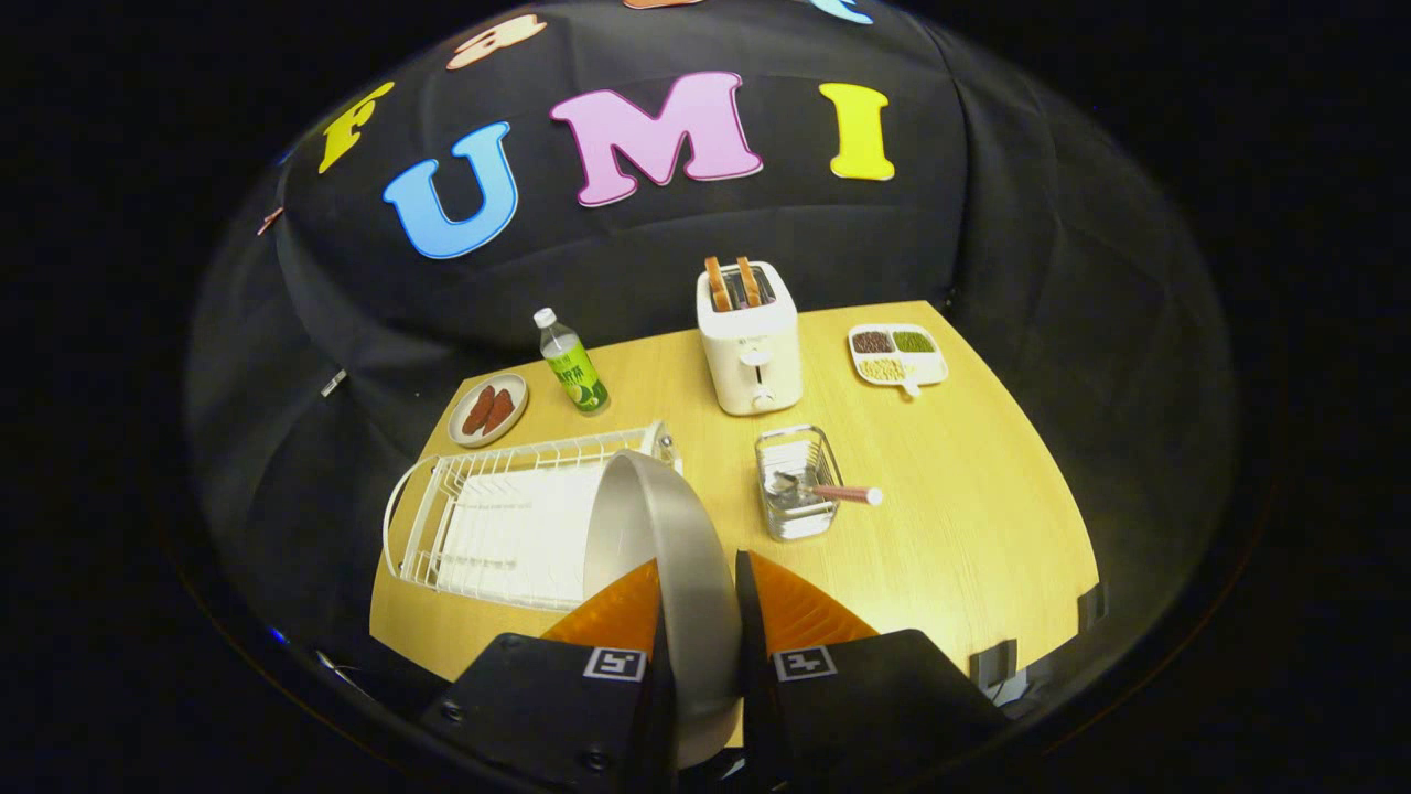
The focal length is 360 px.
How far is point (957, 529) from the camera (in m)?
0.330
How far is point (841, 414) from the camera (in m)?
0.494
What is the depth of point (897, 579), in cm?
30.9
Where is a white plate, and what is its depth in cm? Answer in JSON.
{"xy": [507, 382], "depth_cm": 67.0}
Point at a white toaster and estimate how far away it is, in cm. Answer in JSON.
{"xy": [746, 334], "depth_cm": 41.8}
